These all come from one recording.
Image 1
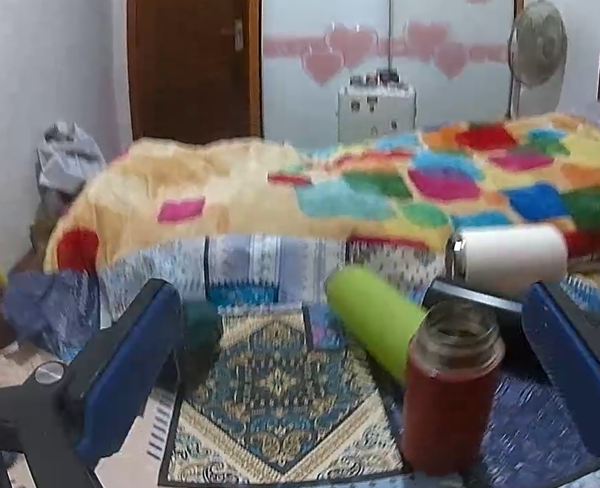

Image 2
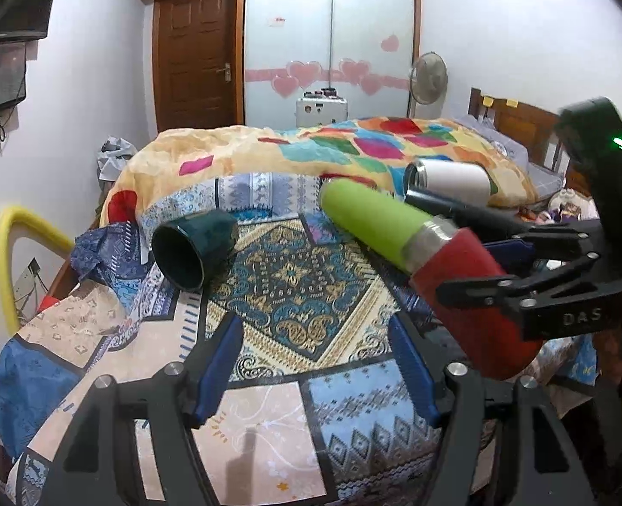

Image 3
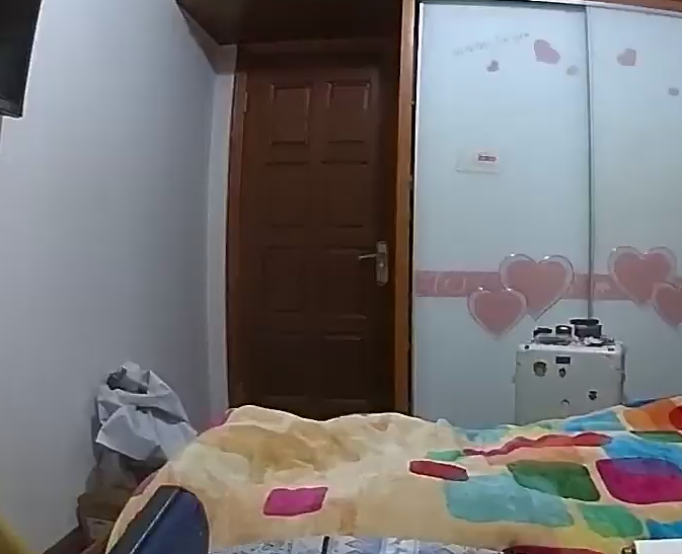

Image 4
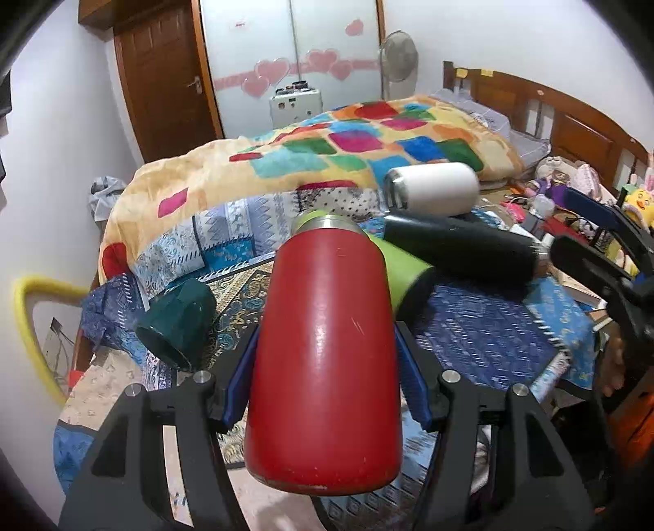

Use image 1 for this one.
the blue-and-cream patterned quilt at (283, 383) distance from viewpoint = 0.4 m
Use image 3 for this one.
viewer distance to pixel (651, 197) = 2.2 m
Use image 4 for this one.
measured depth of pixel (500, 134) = 0.8 m
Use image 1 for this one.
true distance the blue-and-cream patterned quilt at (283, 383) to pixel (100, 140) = 2.5 m
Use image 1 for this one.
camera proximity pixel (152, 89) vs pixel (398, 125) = Pixel (398, 125)
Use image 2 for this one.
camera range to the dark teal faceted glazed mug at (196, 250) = 0.2 m
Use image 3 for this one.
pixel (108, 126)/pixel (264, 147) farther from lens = Pixel (264, 147)
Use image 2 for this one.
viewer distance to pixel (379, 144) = 0.8 m
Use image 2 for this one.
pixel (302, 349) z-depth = 0.2 m
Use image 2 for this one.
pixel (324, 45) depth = 1.6 m
